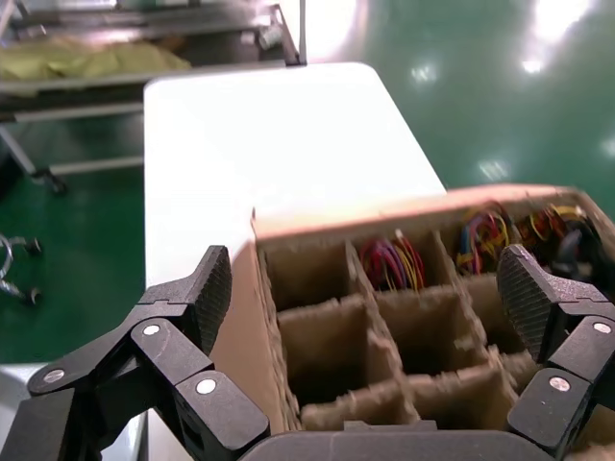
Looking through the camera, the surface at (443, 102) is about 209.2cm away.
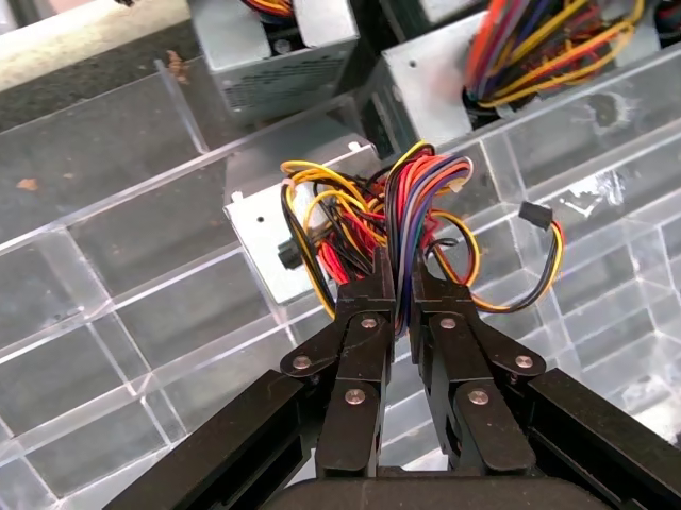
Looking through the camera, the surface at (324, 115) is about 39.7cm away.
